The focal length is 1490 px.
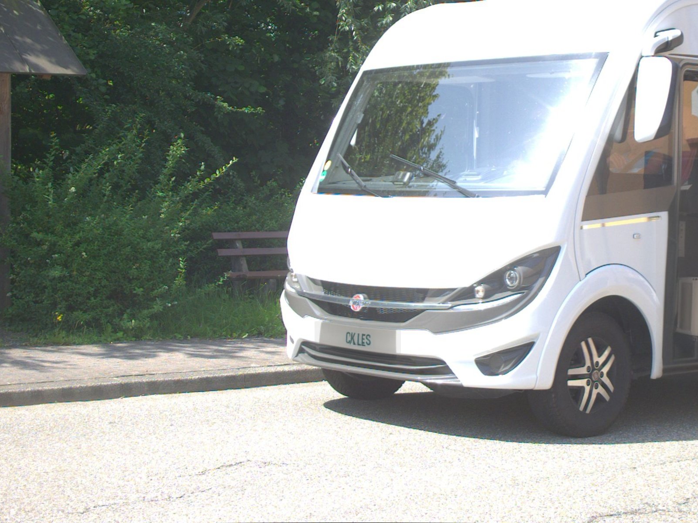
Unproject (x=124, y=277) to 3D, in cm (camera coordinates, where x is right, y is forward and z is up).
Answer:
(-177, 1176, -13)

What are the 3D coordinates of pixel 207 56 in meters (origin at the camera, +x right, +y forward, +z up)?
(-1.58, 16.64, 2.28)

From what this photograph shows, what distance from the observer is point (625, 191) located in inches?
333

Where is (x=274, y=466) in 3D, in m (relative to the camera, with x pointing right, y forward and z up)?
(-0.37, 7.51, -1.03)

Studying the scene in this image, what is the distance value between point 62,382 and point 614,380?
137 inches

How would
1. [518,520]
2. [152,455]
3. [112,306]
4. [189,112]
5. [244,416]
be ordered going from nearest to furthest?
[518,520] < [152,455] < [244,416] < [112,306] < [189,112]

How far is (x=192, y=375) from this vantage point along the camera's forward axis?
1012 centimetres

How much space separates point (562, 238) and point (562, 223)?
0.29 feet

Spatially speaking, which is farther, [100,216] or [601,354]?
[100,216]

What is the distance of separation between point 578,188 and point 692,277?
86cm

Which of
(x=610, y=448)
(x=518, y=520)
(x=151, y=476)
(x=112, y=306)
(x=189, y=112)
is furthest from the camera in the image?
(x=189, y=112)

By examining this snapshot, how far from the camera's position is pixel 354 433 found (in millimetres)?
8601

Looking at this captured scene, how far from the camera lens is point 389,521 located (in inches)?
251

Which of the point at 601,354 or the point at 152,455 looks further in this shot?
the point at 601,354

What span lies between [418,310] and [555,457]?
150 cm

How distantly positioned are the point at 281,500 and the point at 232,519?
0.50 metres

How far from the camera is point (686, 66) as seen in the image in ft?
28.6

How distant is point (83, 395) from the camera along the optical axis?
9.46 meters

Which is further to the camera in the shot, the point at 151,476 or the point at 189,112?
the point at 189,112

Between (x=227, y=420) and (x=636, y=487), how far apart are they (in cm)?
263

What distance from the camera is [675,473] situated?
303 inches

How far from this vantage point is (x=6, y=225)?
36.5 ft

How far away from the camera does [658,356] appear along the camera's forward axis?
879 cm
